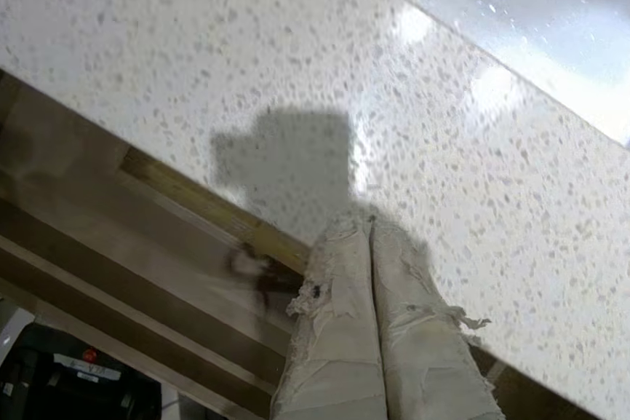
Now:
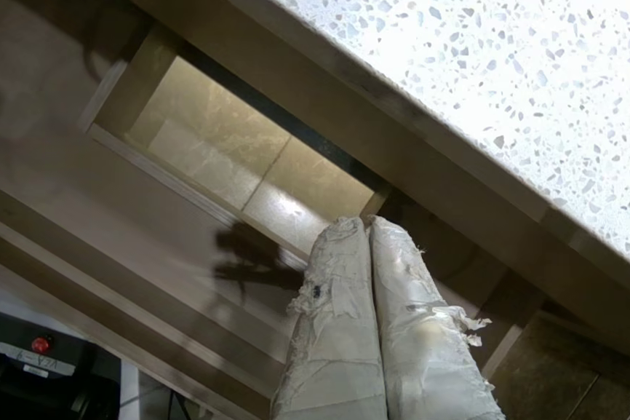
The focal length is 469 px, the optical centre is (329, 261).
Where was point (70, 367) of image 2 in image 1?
[116, 373]
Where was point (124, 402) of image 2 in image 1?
[165, 405]
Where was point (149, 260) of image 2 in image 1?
[178, 280]
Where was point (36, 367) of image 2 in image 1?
[88, 373]
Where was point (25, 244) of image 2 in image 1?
[69, 278]
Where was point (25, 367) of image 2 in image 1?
[78, 374]
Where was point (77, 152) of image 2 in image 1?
[107, 186]
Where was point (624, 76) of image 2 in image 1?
[542, 246]
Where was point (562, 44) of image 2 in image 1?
[486, 226]
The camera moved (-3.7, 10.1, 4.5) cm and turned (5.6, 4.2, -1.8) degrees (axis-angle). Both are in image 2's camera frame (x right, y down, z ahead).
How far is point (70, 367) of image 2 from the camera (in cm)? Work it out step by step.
In image 1: (116, 373)
Lens distortion: small
With the camera's turn undone = (116, 373) rotated by (-5.6, -4.2, 1.8) degrees = (62, 420)
Shift in y = 420 - 367 = 53 px
Pixels from centre = 420 - 261 = 159 px
Depth = (focal length * move down - pixels from centre * move ahead) / shift = (469 * 10.1 - 159 * 4.5) / 53 = (4736.9 - 715.5) / 53 = 4021.4 / 53 = 75.9 cm
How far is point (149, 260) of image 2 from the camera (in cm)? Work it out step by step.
In image 1: (178, 280)
Lens distortion: small
With the camera's turn undone = (178, 280) rotated by (-5.6, -4.2, 1.8) degrees = (136, 322)
Shift in y = 322 - 260 = 62 px
Pixels from centre = 322 - 261 = 61 px
Depth = (focal length * move down - pixels from centre * move ahead) / shift = (469 * 10.1 - 61 * 4.5) / 62 = (4736.9 - 274.5) / 62 = 4462.4 / 62 = 72.0 cm
